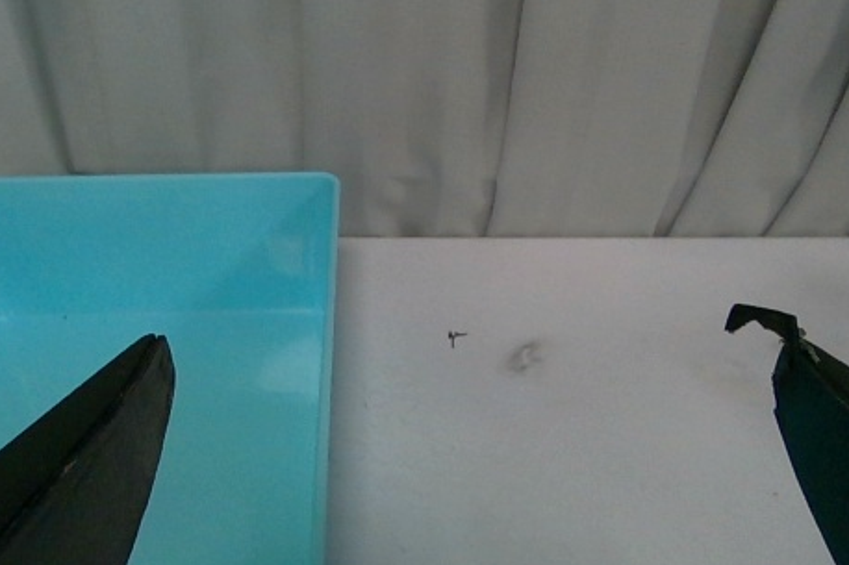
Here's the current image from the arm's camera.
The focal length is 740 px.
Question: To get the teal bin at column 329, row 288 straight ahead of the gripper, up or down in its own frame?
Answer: Down.

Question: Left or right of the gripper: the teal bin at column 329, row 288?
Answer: Left.

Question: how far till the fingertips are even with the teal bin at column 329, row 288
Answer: 21.6 cm.

